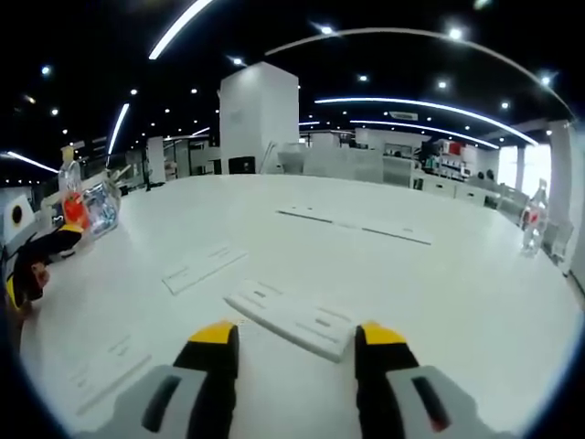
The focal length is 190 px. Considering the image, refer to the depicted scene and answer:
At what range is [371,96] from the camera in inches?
141.71

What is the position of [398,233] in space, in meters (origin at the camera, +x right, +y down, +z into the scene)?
(0.173, -0.001, 0.291)

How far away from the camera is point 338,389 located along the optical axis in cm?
8.5

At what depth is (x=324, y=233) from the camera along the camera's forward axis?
298 mm

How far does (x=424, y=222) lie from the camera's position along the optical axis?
34.8cm

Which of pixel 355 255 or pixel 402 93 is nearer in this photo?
pixel 355 255

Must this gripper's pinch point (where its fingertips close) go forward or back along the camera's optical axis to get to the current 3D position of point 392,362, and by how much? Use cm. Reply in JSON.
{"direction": "back", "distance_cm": 6.6}

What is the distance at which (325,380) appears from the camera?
0.298 feet

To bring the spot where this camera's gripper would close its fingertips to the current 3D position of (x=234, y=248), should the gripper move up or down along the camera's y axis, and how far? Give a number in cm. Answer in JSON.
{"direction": "up", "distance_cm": 3.6}

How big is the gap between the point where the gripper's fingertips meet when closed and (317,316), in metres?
0.02

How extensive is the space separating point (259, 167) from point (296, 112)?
140.2 cm

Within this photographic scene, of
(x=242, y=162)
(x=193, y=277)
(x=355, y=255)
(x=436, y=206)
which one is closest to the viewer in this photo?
(x=193, y=277)

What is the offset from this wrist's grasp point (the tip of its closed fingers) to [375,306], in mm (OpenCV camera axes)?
(58, 7, 21)

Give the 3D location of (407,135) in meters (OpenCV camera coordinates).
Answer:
(3.680, -3.221, 4.922)

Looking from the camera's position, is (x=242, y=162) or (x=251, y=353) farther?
(x=242, y=162)

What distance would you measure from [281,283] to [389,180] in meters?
2.02

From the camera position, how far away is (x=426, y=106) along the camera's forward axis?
3461 mm

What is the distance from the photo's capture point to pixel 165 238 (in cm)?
28.3

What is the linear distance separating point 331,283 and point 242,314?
0.290 feet

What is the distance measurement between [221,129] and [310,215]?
3399 millimetres

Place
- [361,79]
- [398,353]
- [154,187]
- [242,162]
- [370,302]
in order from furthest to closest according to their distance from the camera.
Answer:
1. [361,79]
2. [242,162]
3. [154,187]
4. [370,302]
5. [398,353]

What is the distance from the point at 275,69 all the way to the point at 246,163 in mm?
1771

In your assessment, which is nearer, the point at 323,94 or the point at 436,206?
the point at 436,206

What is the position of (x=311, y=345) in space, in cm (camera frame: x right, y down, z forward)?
(1.2, 7.6, 11.7)

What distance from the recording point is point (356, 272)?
0.20 metres

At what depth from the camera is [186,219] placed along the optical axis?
1.228 feet
